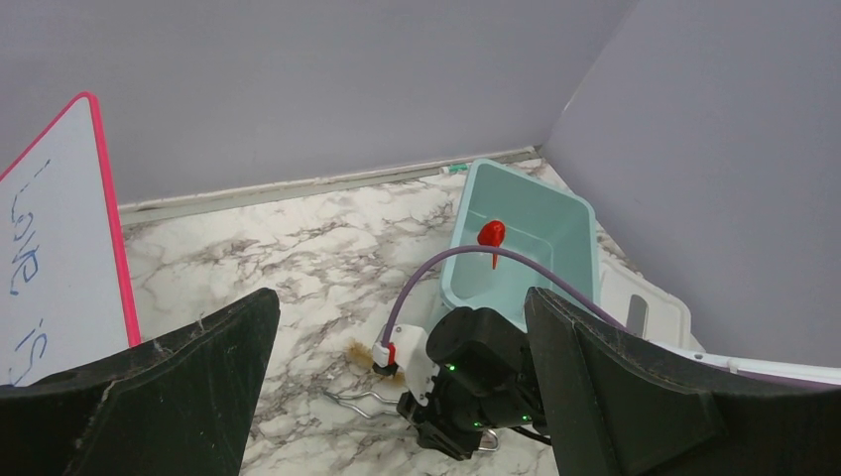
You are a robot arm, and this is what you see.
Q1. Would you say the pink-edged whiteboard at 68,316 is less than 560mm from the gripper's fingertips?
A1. yes

